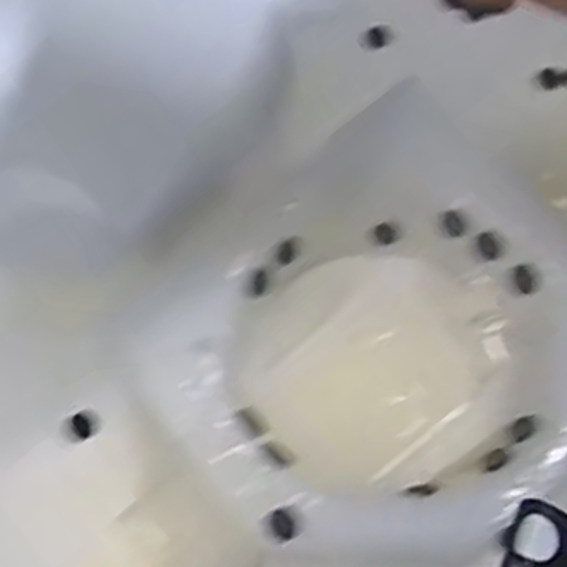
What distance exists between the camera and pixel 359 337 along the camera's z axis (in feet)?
1.201

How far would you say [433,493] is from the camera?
0.309m

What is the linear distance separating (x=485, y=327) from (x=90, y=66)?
0.665 ft

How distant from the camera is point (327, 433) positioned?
1.163 feet

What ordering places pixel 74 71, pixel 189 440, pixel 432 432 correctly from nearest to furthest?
1. pixel 74 71
2. pixel 189 440
3. pixel 432 432

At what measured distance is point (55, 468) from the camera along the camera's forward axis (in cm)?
34.0

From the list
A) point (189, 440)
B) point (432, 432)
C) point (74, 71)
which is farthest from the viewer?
point (432, 432)

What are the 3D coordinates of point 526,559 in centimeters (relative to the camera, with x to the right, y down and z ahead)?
(4.9, 5.6, 20.4)

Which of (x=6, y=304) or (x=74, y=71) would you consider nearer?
(x=74, y=71)

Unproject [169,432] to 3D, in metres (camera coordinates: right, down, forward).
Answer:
(-0.036, 0.047, 0.314)

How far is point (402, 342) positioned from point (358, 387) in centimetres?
2.3

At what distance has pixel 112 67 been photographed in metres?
0.191

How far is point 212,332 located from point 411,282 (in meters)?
0.086

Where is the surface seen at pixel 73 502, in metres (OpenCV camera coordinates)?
(-0.072, 0.075, 0.336)

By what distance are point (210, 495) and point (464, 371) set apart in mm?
102

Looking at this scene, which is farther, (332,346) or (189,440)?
(332,346)

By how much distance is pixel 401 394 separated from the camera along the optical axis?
357 mm

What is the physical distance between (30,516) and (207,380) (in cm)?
8.4

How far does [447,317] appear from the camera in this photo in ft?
1.183

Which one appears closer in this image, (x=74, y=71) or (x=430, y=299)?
(x=74, y=71)

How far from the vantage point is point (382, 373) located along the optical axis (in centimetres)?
36.0

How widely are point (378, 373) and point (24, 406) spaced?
127 millimetres

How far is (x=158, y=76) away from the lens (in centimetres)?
19.4
